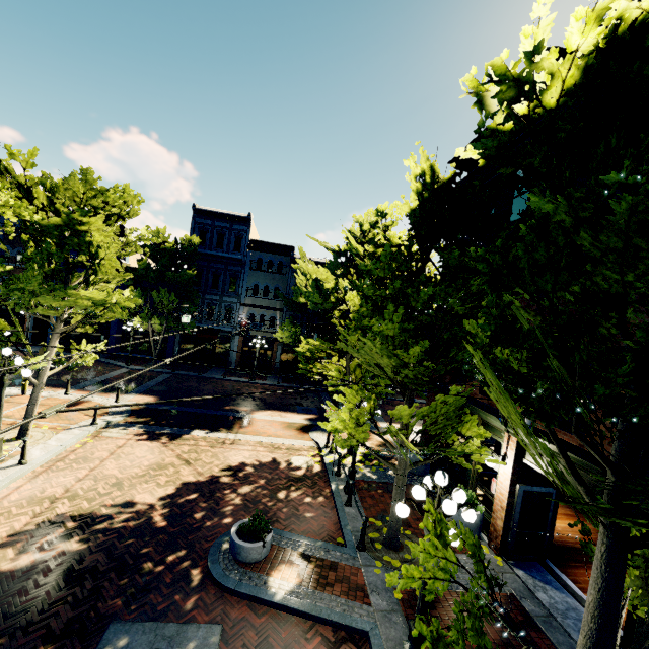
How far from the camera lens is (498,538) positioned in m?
9.40

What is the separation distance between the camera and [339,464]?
12766 mm

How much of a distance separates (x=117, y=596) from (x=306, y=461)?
26.3ft

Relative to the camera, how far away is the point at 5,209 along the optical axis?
7637mm

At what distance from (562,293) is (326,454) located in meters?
13.1

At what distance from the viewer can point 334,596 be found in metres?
7.21

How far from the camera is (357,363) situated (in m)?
9.17

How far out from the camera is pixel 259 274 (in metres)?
30.7

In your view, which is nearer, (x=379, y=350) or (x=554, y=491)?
(x=379, y=350)

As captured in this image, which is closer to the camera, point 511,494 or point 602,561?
point 602,561

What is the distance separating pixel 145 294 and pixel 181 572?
70.9 ft

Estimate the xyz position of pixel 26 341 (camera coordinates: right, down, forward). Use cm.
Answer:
(-1096, 62, 1195)

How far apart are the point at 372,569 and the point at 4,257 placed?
37.3 meters

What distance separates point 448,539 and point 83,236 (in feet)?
41.7

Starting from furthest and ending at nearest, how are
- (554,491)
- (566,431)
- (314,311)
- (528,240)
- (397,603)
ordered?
(314,311), (554,491), (566,431), (397,603), (528,240)

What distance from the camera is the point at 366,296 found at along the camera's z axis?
7559mm

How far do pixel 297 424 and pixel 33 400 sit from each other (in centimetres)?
1153

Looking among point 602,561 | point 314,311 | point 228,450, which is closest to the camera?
point 602,561

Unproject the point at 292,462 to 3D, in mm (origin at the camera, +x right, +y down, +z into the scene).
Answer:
(-1335, 5785, 13562)

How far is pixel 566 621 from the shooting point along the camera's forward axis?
24.2ft

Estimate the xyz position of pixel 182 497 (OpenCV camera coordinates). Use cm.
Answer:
(-448, 543, 1020)

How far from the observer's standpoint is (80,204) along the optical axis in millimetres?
11289

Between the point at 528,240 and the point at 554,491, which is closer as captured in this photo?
the point at 528,240
